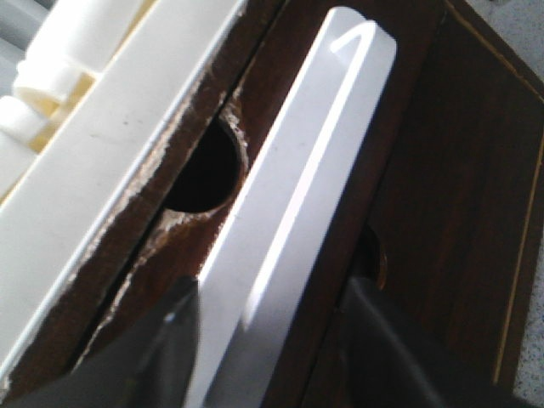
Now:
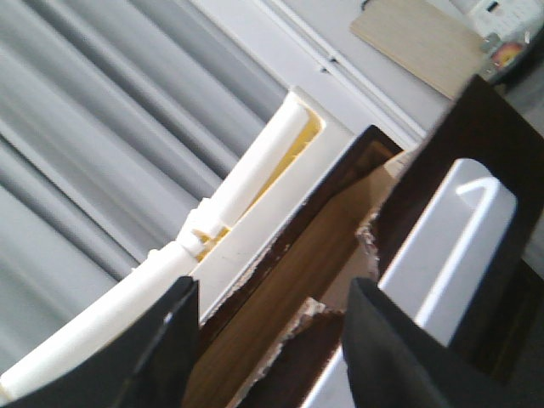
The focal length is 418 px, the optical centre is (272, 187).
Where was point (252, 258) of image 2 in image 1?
[158, 129]
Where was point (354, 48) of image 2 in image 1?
out of view
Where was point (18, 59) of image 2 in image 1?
out of view
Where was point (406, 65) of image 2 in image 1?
out of view
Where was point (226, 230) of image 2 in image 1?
[90, 80]
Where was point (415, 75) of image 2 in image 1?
out of view
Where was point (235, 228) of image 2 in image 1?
[109, 73]
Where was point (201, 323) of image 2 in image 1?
[71, 274]
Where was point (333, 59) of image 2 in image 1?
out of view
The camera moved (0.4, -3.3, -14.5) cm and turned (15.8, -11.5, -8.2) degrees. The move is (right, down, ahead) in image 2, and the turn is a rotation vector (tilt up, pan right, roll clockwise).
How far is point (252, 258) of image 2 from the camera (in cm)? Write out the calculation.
In image 1: (158, 129)
Lens distortion: small
Without the rotation = (158, 129) rotated by (-15.8, 11.5, 8.2) degrees = (246, 236)
Disparity in y = 236 - 258 = -22 px
Pixels from centre = 236 - 187 = 49 px
Depth = (focal length * move down - pixels from centre * move ahead) / disparity = (418 * (-3.3) - 49 * (-14.5)) / (-22) = (-1379.4 - (-710.5)) / (-22) = -668.9 / (-22) = 30.4 cm
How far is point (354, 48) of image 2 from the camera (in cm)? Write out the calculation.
In image 1: out of view, so can't triangulate
Depth by eye ≈ 109.5 cm
